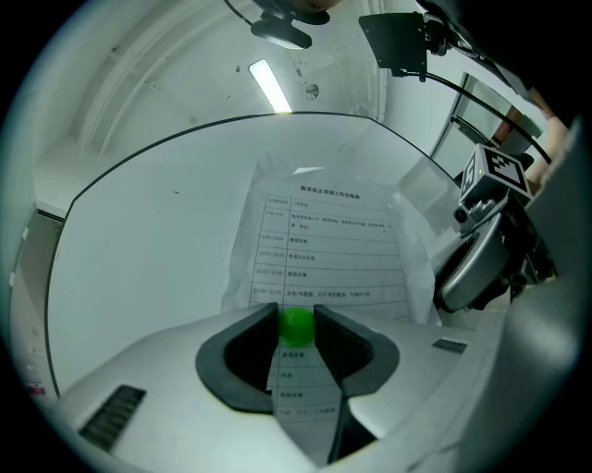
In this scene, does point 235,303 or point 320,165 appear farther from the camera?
point 320,165

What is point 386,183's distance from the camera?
0.21m

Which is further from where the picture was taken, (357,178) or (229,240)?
(357,178)

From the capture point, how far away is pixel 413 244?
155 millimetres

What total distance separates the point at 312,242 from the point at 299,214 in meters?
0.04

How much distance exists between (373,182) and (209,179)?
9.84 inches

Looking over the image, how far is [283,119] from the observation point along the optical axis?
0.30 m

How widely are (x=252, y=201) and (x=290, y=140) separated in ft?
0.56

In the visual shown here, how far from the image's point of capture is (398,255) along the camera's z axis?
143 millimetres

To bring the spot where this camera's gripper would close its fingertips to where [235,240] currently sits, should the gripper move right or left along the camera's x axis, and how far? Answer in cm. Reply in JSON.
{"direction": "left", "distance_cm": 6.6}

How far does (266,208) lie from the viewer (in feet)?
0.50

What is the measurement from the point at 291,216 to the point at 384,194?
0.515 ft

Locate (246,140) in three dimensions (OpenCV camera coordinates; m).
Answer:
(-0.093, -0.182, 0.227)

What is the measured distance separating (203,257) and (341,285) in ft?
0.44

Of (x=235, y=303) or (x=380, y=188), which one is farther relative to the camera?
(x=380, y=188)

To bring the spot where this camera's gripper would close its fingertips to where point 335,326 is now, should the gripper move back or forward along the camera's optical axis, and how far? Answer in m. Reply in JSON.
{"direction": "back", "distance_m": 0.040}

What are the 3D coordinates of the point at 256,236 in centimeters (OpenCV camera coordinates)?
(-3.8, 0.1, 13.4)

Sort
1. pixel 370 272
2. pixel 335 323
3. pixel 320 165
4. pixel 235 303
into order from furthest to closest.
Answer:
pixel 320 165 → pixel 370 272 → pixel 235 303 → pixel 335 323

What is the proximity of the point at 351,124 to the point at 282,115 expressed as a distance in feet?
0.73

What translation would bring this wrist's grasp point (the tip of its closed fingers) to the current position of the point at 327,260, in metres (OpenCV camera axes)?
(0.023, -0.031, 0.021)

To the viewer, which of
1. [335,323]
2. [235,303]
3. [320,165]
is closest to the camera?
[335,323]

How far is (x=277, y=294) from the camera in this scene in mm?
112

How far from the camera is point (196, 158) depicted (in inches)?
7.58

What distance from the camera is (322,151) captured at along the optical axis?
0.23 m

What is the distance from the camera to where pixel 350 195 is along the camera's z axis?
0.585 ft

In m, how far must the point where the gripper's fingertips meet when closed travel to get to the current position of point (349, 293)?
0.04

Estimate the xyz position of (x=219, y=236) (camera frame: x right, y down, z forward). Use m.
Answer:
(-0.076, 0.000, 0.131)
